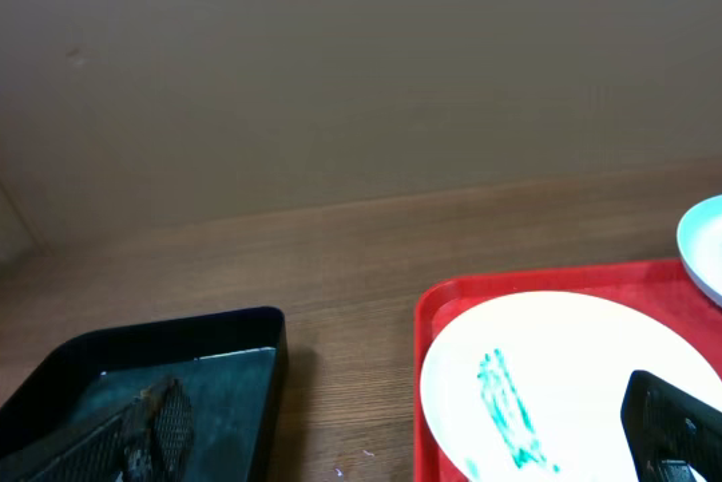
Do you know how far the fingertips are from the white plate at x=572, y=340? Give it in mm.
about 269 millimeters
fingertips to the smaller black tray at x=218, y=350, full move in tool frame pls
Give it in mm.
left 158 millimeters, down 167 millimeters, forward 213 millimeters
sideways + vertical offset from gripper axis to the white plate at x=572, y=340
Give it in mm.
right 125 millimeters, down 140 millimeters
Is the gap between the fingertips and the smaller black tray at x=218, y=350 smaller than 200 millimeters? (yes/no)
no
